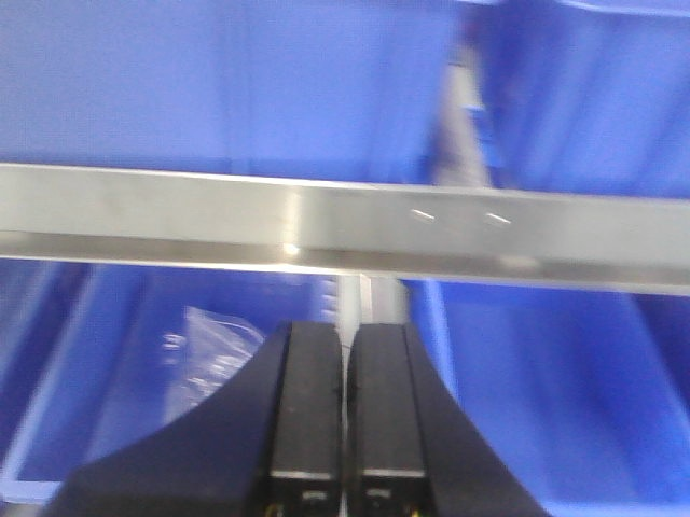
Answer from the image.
camera distance: the surface at <652, 168> less than the surface at <359, 475>? Answer: Nope
Work out how far the surface at <471, 180> is from the camera's viewpoint. Give it in m. Answer: Around 0.382 metres
Compare the depth of the surface at <197, 64> and the surface at <466, 215>. Which is farther? Answer: The surface at <466, 215>
